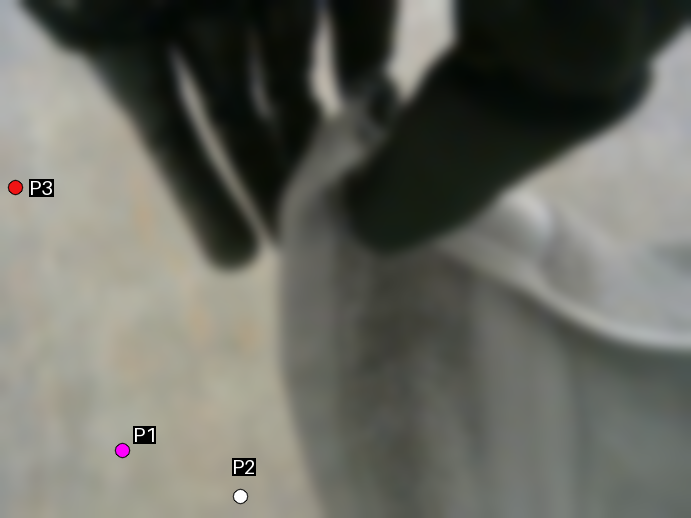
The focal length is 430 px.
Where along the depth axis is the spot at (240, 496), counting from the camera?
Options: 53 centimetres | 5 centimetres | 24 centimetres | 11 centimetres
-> 53 centimetres
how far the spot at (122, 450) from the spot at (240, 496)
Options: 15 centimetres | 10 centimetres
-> 15 centimetres
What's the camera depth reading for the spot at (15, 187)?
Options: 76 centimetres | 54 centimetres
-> 54 centimetres
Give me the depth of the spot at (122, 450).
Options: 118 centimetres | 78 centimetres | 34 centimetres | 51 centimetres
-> 51 centimetres
